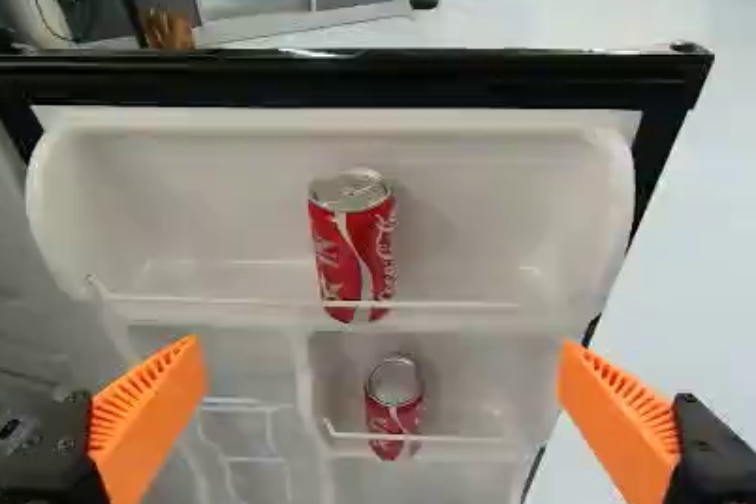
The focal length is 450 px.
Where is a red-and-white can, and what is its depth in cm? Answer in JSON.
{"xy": [354, 219], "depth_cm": 27.6}
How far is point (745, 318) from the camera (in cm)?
118.6
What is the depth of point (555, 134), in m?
0.29
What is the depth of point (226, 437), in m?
0.44
